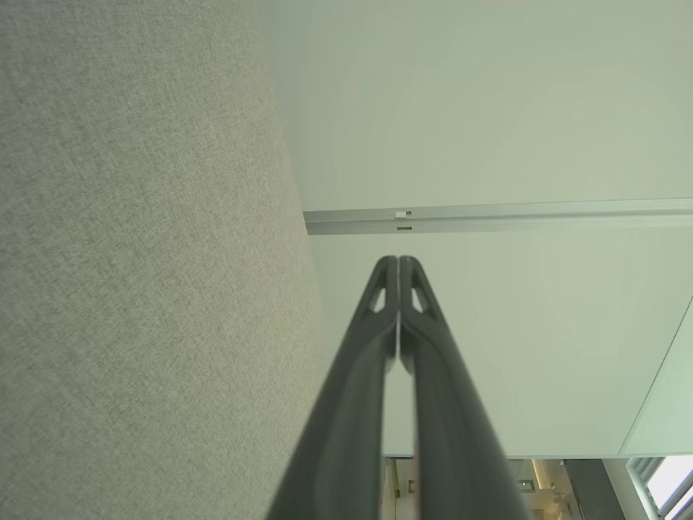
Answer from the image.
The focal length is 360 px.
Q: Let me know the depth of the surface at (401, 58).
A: Roughly 24 inches.
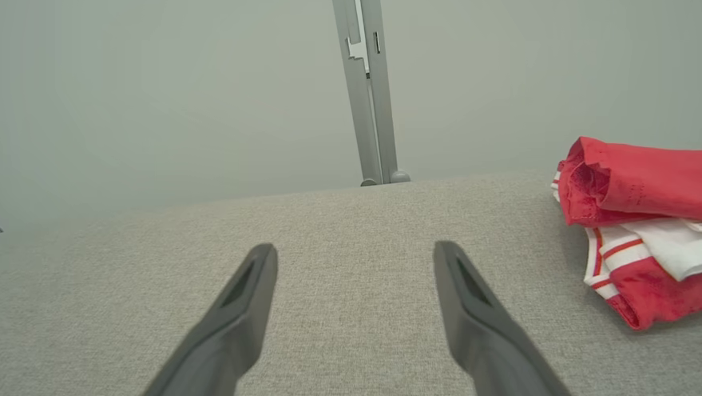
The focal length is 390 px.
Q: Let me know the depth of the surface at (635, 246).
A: Roughly 9 inches.
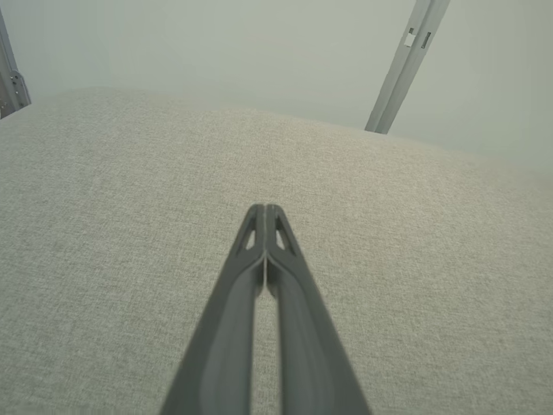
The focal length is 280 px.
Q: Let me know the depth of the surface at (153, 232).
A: Roughly 8 inches.
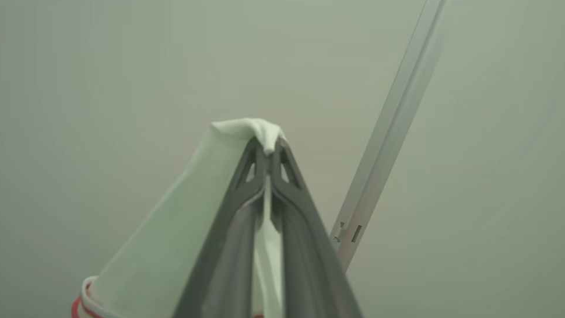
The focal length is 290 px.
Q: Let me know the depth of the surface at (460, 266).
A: Roughly 25 inches.
